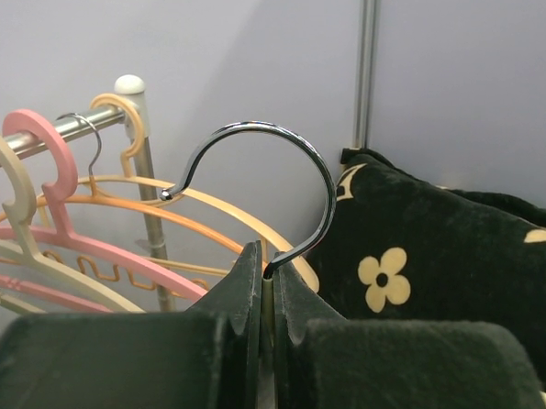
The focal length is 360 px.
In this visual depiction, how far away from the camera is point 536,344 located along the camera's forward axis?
45.0 cm

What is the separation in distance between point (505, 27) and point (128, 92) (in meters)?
0.602

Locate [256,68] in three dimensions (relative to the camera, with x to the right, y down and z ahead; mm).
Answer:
(-30, -246, 651)

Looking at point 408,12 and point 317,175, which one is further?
point 317,175

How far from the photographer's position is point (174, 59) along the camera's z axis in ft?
1.832

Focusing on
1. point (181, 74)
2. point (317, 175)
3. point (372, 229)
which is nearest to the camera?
point (181, 74)

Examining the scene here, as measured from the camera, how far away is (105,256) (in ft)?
1.054

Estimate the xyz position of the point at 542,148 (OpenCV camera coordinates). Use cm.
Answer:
(45.6, -9.5, 60.3)

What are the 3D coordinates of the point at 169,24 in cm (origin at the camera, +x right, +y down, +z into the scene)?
(-15.5, -27.0, 53.7)

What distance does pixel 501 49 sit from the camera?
1.977 ft

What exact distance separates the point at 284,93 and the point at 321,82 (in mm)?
99

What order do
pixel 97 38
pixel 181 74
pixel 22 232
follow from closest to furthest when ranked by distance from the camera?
pixel 22 232 → pixel 97 38 → pixel 181 74

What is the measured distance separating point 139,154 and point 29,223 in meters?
0.141

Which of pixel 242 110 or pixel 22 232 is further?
pixel 242 110

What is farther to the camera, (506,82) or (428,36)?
(428,36)

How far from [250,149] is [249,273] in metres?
0.610

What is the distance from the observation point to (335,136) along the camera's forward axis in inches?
32.89

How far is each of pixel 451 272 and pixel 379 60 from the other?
48.3cm

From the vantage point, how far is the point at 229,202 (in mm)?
718

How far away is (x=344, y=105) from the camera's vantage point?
2.692ft

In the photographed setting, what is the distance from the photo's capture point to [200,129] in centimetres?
62.5

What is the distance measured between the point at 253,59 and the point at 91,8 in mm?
268

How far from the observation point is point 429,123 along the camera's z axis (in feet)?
2.430
